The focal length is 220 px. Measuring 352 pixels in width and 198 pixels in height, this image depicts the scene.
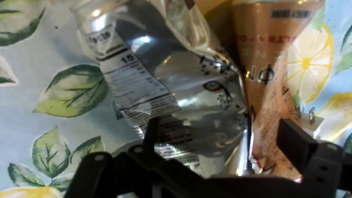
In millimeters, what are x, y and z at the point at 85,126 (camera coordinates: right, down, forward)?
(-67, 21, 166)

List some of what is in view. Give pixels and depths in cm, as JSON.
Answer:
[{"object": "copper can", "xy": [264, 56], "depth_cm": 13.6}, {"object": "crumpled silver can", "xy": [180, 80], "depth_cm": 13.0}]

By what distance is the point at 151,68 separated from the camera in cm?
12.3

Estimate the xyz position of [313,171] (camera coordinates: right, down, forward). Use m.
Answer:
(0.056, 0.030, 0.089)

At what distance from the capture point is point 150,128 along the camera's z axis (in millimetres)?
141

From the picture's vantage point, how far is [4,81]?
140 millimetres

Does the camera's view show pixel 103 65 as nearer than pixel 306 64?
Yes

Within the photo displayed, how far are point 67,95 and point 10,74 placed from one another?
0.112 ft

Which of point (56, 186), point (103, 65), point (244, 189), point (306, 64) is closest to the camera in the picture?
point (244, 189)

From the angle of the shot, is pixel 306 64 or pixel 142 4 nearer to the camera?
pixel 142 4

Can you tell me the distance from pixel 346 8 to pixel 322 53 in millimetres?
40

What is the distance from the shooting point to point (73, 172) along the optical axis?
176mm

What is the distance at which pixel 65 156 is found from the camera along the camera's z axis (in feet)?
0.556

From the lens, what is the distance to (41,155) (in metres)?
0.164

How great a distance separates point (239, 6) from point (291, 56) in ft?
0.283

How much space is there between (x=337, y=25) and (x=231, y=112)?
139 mm

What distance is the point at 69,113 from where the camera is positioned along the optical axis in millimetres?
159

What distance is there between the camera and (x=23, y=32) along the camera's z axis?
0.134 metres
